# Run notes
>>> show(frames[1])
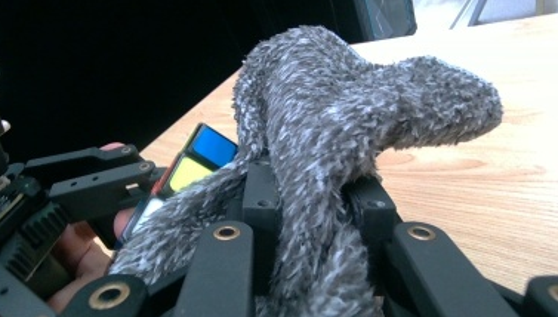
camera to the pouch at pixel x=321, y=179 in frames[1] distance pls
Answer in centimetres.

7.4

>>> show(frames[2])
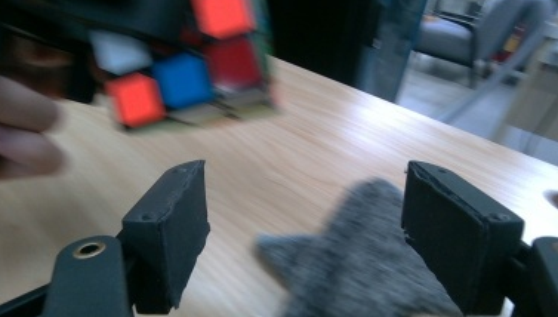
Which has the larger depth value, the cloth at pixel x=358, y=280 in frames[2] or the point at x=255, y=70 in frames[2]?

cloth at pixel x=358, y=280 in frames[2]

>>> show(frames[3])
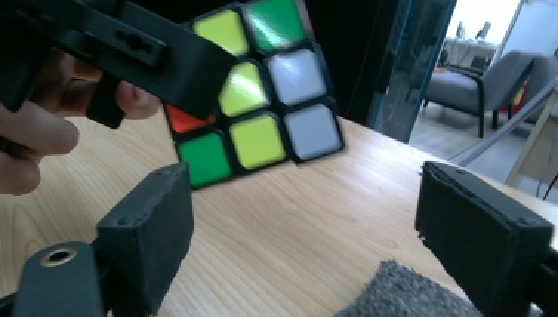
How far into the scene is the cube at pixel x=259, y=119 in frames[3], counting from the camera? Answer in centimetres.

8.9

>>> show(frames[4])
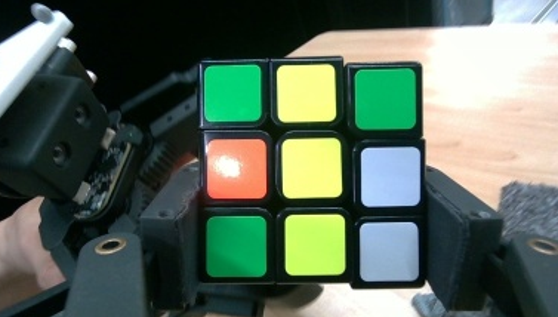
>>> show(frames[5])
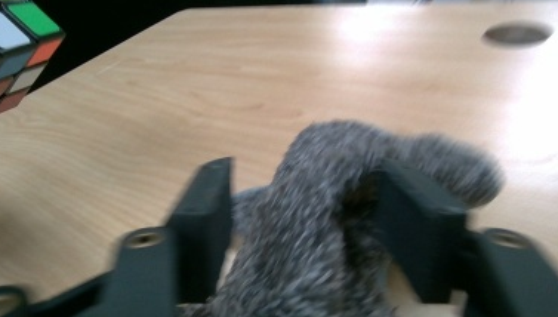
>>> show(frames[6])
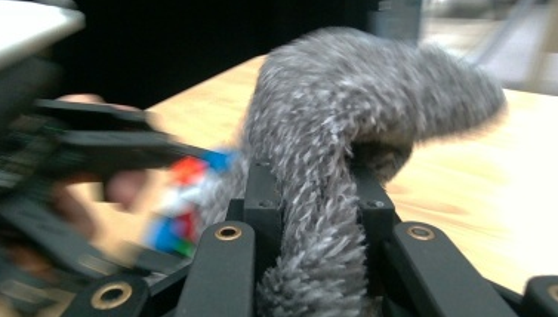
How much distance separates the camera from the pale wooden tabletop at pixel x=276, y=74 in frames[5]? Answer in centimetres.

33.1

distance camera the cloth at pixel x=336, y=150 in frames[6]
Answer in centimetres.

7.8

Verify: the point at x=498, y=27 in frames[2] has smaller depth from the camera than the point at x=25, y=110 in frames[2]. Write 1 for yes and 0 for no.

0

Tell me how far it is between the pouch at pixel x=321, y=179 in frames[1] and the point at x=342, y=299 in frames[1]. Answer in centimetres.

2.6

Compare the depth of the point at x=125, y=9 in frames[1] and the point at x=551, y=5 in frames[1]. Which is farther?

point at x=551, y=5 in frames[1]

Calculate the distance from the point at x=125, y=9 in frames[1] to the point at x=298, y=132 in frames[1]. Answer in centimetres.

113.1

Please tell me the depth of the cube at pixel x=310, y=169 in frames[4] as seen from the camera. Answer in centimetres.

7.8

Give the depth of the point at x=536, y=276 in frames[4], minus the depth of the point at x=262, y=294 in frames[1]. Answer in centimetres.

-2.2

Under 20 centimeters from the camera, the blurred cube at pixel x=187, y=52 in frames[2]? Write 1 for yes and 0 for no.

1

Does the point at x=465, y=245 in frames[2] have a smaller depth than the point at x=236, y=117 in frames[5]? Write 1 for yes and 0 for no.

1

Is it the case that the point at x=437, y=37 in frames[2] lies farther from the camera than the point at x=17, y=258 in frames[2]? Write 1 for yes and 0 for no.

1

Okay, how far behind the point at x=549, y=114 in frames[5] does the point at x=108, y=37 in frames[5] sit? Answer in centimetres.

86.4

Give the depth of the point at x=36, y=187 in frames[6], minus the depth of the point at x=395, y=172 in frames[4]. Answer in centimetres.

5.3

